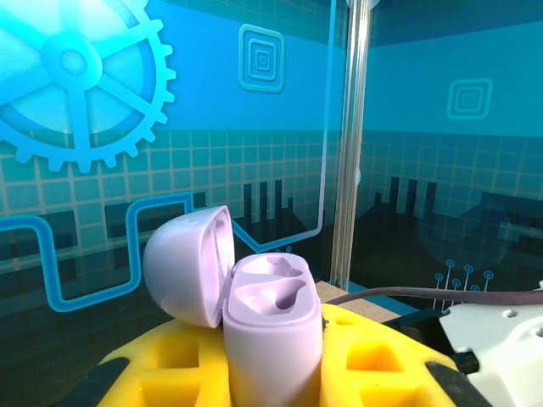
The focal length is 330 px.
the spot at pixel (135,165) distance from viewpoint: 51.3 centimeters
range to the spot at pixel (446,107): 67.6 centimeters
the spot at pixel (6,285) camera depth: 42.6 centimeters
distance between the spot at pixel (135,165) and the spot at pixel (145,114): 8.0 centimeters
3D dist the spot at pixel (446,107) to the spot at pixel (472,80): 6.5 centimeters
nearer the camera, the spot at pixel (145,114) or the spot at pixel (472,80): the spot at pixel (145,114)
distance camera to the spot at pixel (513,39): 58.0 centimeters
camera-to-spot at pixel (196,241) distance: 6.3 centimeters
